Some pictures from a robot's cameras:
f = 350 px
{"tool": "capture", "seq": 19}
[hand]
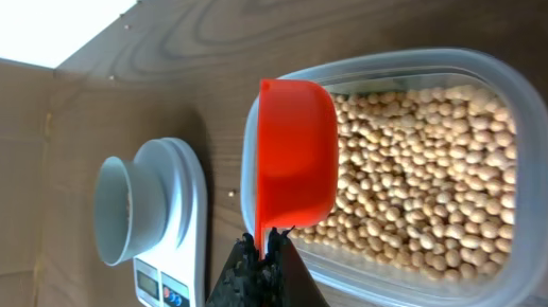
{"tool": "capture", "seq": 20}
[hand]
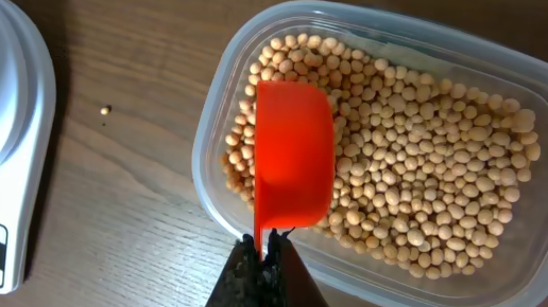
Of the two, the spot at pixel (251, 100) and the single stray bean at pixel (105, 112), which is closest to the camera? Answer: The spot at pixel (251, 100).
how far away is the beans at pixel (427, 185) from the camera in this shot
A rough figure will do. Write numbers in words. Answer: Eighteen centimetres.
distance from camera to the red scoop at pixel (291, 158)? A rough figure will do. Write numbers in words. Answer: Eleven centimetres.
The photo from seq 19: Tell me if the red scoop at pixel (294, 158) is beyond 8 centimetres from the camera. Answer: Yes.
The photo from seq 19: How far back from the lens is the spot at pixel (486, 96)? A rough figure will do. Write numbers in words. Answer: Sixteen centimetres.
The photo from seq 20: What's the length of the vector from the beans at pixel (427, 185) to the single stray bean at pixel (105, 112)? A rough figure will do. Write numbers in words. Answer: Twenty-two centimetres.
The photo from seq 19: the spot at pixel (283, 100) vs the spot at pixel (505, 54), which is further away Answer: The spot at pixel (505, 54).
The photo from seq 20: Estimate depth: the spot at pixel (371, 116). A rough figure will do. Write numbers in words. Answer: Eighteen centimetres.
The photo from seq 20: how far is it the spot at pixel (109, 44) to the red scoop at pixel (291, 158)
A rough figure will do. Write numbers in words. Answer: Twenty centimetres.
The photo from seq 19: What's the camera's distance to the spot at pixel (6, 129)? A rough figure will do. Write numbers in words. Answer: Ninety-three centimetres.
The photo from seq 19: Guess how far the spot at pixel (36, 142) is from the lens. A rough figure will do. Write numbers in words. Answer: Ninety-seven centimetres.
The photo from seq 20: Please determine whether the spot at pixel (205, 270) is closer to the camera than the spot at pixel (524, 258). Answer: No.
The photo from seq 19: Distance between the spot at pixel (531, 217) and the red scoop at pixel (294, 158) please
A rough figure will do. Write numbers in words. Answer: Nine centimetres.
